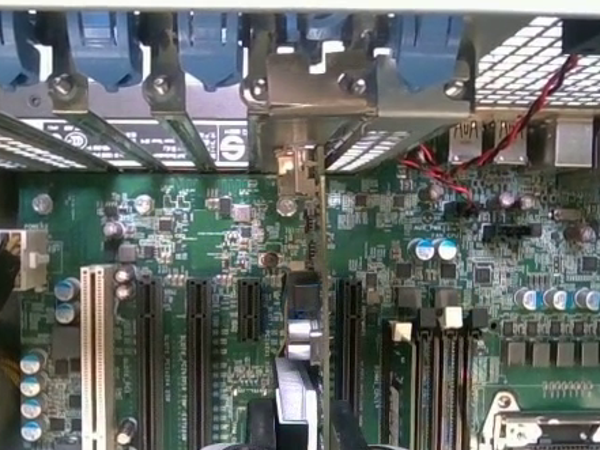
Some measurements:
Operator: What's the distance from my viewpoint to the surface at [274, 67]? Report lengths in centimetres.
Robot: Its depth is about 11.2 centimetres.
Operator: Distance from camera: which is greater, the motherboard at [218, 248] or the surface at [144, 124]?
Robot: I'd go with the motherboard at [218, 248].
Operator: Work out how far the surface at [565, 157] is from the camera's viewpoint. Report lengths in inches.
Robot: Close to 8.0 inches.
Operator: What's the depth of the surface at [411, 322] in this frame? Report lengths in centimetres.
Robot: I'd estimate 20.7 centimetres.
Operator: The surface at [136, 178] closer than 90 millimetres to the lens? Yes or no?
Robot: No.
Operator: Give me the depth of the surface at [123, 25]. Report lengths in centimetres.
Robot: Somewhere near 9.5 centimetres.
